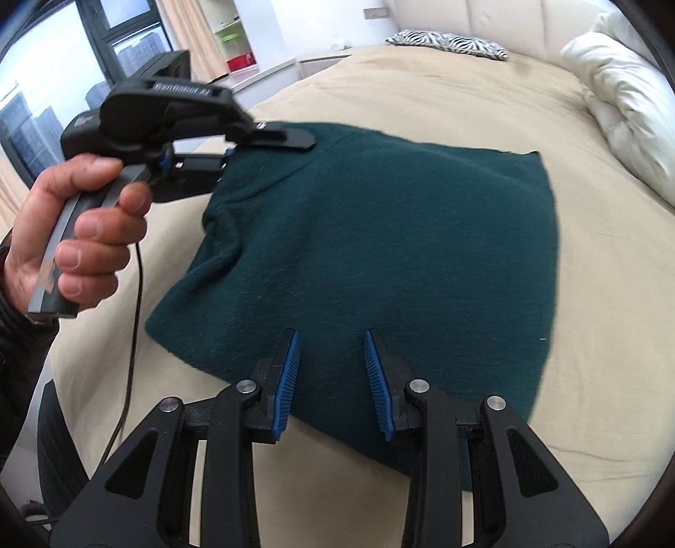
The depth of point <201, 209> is 27.3 centimetres.
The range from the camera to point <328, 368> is 13.3 centimetres.
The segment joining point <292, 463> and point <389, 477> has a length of 5.4 centimetres.
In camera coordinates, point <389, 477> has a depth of 10.5 centimetres.
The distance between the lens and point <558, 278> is 12.5 centimetres.
